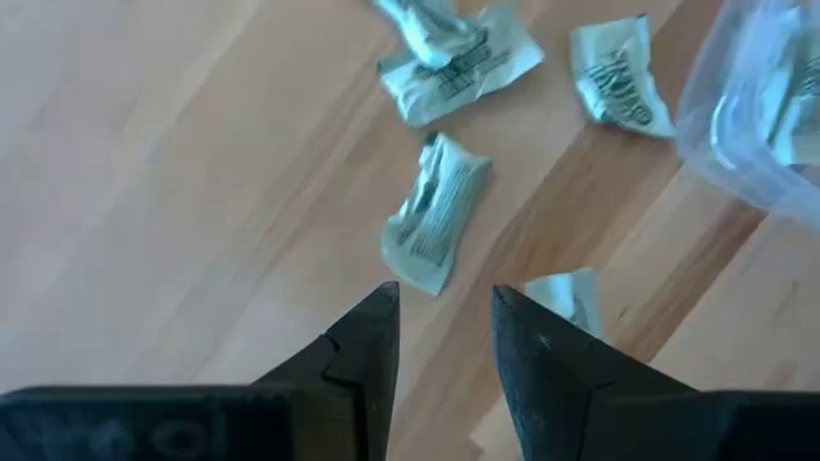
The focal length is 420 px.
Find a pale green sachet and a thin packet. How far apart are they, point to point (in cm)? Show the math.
Pale green sachet: at (423, 231), depth ≈ 17.0 cm
Thin packet: at (431, 91), depth ≈ 16.3 cm
Gap in the image plane ≈ 5.5 cm
Depth gap = 17.0 - 16.3 = 0.7 cm
Total distance = sqrt(gap in the image plane^2 + depth gap^2) = sqrt(5.5^2 + 0.7^2) = 5.5 cm
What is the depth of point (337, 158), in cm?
16.9
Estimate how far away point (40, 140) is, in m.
0.16
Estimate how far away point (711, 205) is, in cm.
17.7
